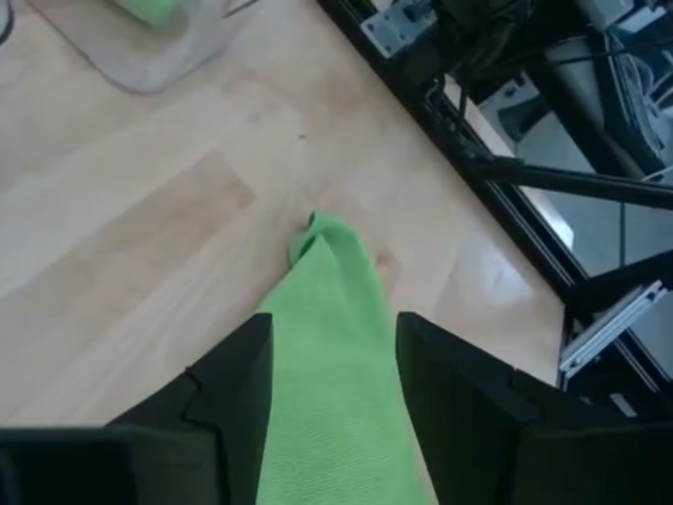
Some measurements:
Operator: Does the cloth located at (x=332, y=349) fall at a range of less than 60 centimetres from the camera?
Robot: Yes
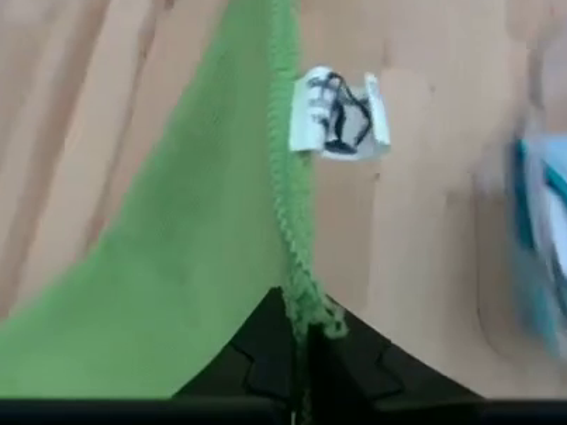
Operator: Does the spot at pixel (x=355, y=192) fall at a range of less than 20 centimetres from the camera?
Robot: No
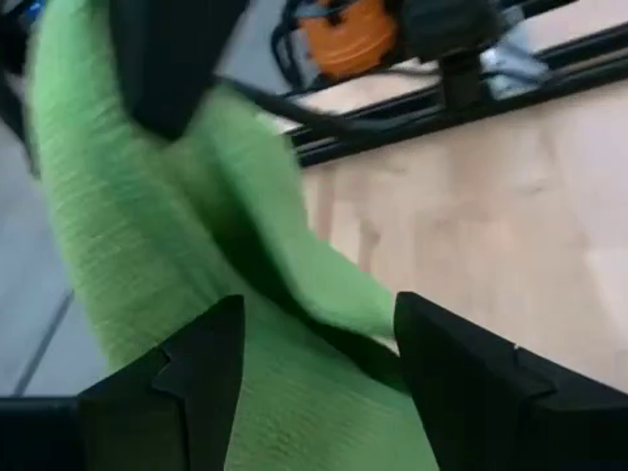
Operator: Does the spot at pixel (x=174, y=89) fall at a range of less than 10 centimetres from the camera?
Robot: Yes
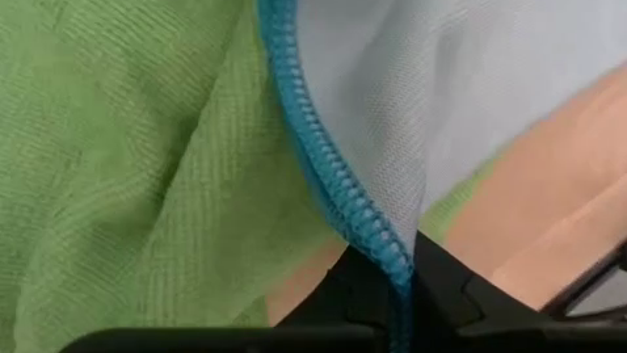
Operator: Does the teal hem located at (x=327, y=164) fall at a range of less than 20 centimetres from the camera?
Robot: Yes
